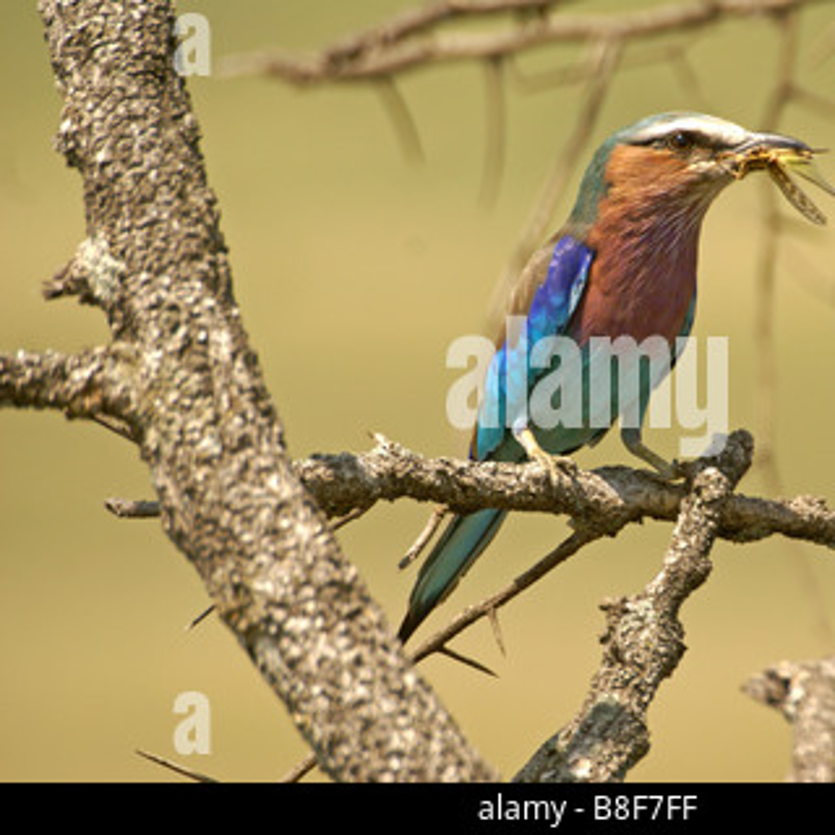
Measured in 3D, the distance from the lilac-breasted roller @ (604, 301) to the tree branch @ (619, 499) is 216mm.
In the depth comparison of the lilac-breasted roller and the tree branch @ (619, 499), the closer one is the tree branch.
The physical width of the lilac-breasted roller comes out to 90mm.
